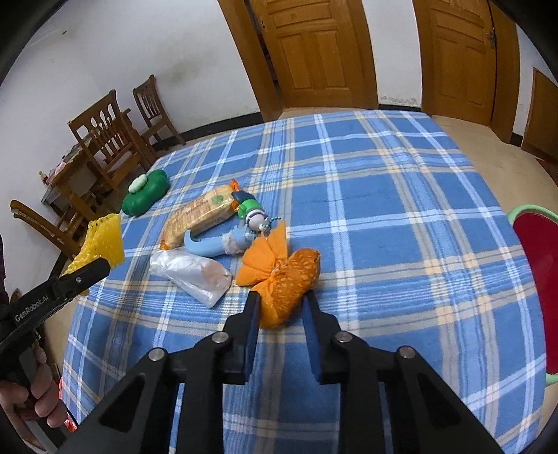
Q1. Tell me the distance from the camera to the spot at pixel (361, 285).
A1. 0.13 m

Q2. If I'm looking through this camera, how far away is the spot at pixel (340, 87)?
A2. 1.41 m

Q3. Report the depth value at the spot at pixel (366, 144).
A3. 0.23 m

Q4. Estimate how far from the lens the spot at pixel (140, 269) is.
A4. 0.21 m

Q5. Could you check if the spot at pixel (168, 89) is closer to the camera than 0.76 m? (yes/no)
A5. No

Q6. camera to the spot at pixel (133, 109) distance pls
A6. 1.67 m

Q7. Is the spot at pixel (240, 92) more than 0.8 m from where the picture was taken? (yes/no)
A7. Yes

